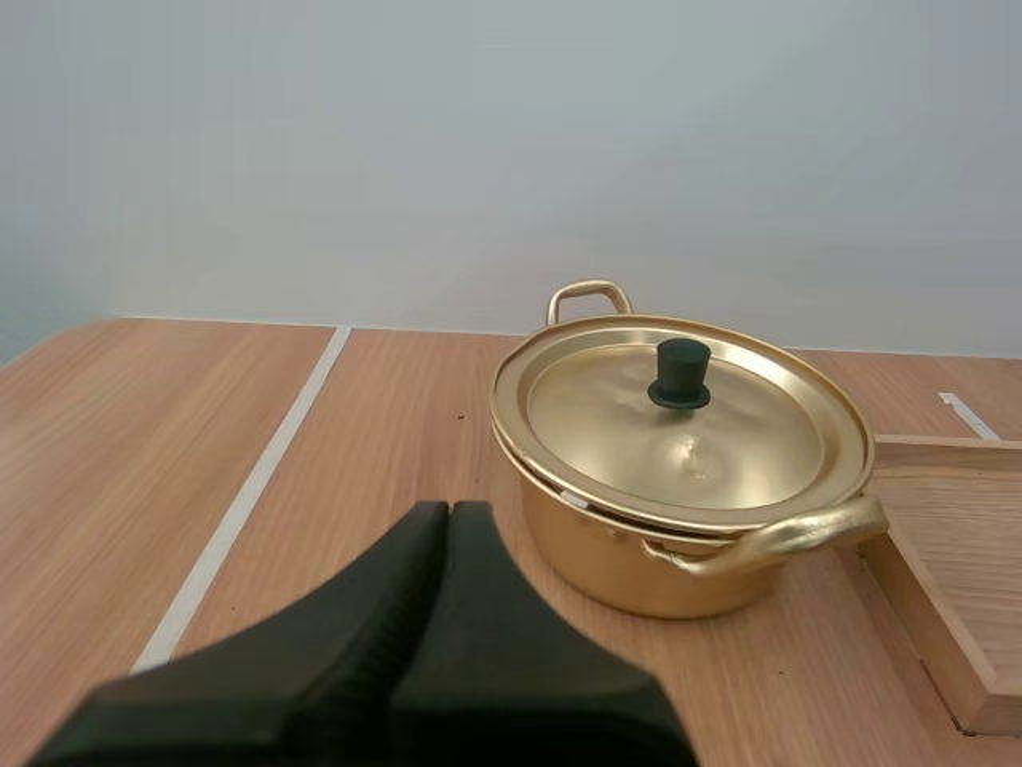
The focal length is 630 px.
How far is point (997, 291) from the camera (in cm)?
46.7
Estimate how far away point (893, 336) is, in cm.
49.0
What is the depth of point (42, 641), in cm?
25.3
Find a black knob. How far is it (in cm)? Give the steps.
Position in the image: (681, 371)
Endpoints: (678, 409), (680, 338)
Size in pixels = sqrt((680 - 678)**2 + (409 - 338)**2) = 71 px
Actual size ~ 3.2 cm
Depth = focal length * actual size / size in pixels = 630 * 3.2 / 71 = 28.4 cm
